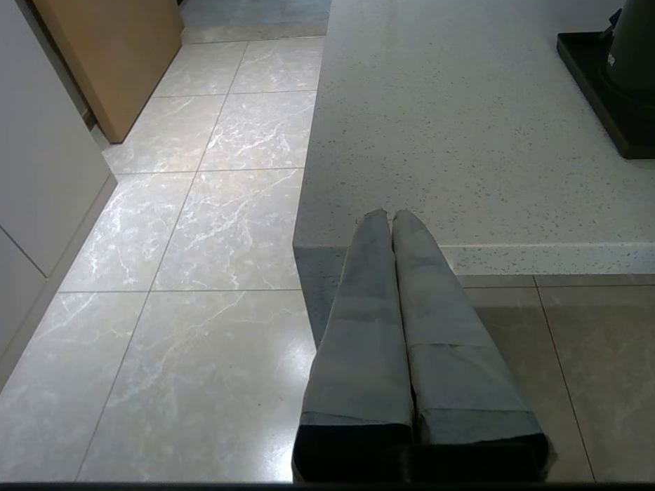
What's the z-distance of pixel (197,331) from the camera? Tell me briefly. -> About 1328 millimetres.
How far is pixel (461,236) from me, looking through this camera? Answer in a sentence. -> The camera is 383 millimetres from pixel (461,236).
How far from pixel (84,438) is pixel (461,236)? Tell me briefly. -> Around 1148 millimetres.
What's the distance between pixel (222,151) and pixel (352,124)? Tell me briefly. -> Roughly 1545 millimetres.
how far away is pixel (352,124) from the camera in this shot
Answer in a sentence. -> The depth is 510 millimetres.
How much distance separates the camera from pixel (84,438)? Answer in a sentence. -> Pixel (84,438) sits about 1138 millimetres away.
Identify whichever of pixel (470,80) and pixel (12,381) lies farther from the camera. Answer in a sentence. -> Pixel (12,381) is the farther one.
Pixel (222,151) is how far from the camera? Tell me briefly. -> About 1958 millimetres.
